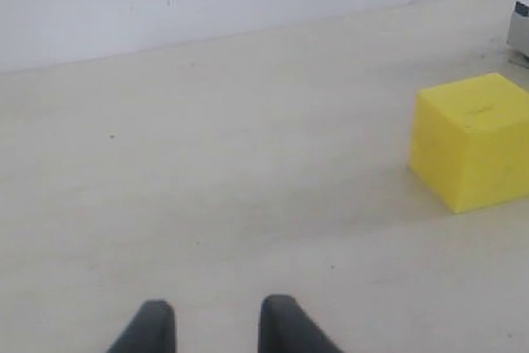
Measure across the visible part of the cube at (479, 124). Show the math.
Physical size ≈ 8.6 cm
Edges: (469, 78), (498, 203)
Size in the image = √((498 − 469)² + (203 − 78)²) = 128 px
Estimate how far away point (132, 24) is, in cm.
64.0
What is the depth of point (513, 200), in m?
0.408
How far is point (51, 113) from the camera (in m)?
0.562
